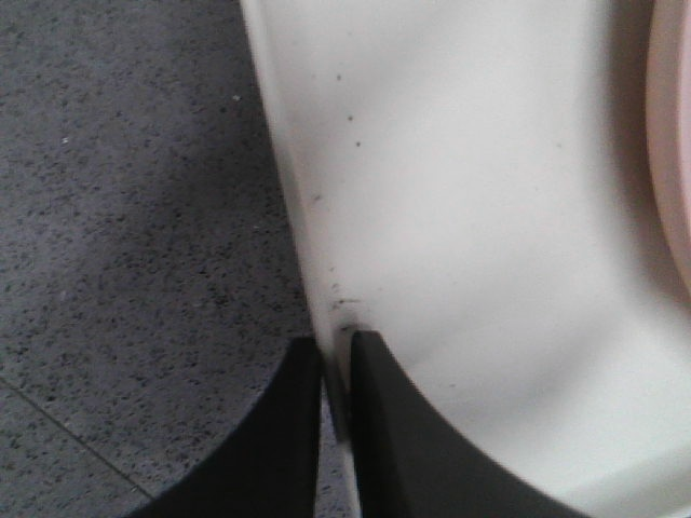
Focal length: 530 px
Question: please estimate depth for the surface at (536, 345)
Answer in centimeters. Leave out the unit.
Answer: 14.0

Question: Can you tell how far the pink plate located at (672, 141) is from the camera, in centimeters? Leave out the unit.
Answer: 12.2

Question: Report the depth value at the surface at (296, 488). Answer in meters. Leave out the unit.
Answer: 0.064

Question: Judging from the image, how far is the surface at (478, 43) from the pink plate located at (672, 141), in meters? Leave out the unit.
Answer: 0.049

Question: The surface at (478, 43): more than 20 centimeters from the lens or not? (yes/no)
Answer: No.

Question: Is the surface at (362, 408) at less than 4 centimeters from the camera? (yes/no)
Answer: No.

